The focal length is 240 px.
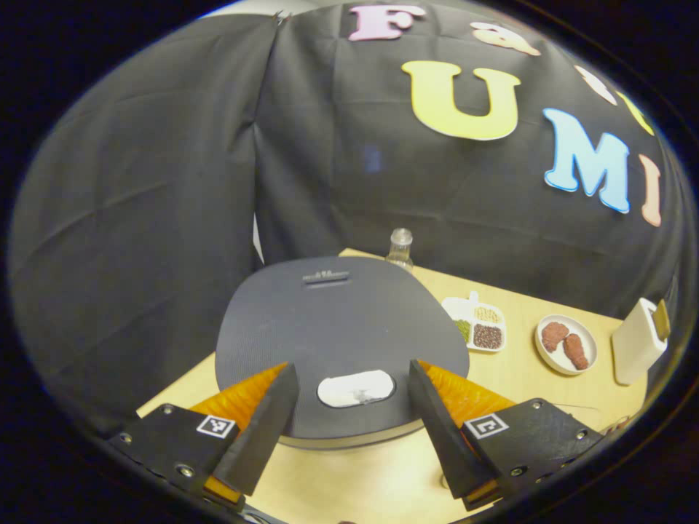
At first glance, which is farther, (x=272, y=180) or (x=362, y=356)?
(x=272, y=180)

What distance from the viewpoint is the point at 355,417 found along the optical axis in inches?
4.92

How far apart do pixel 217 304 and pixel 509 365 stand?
2.938 ft

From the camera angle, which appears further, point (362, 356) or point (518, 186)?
point (518, 186)

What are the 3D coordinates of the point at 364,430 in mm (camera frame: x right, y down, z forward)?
(9, 126, 115)

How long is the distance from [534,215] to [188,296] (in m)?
1.141

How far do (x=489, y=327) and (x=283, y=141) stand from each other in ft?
2.821

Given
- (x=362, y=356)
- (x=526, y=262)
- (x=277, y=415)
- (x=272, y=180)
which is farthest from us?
(x=272, y=180)

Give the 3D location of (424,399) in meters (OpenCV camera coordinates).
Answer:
(0.042, 0.088, 0.105)

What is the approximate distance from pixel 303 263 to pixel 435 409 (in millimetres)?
253

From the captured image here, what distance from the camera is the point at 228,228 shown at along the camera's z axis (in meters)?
0.713

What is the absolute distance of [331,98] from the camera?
0.562 meters

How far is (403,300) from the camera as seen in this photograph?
231 millimetres

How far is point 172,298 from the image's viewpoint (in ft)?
1.979

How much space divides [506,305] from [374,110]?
2.380 ft

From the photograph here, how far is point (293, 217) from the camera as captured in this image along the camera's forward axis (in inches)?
31.53

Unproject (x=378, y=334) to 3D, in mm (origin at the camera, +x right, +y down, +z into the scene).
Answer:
(26, 72, 193)

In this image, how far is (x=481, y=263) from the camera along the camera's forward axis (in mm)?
657

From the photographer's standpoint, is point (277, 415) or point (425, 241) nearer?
point (277, 415)

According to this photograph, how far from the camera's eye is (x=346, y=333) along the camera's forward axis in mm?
196

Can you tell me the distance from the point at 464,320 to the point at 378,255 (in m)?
0.402

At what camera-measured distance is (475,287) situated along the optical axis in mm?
583

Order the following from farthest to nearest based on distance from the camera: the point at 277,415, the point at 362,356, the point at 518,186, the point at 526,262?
the point at 526,262 → the point at 518,186 → the point at 362,356 → the point at 277,415
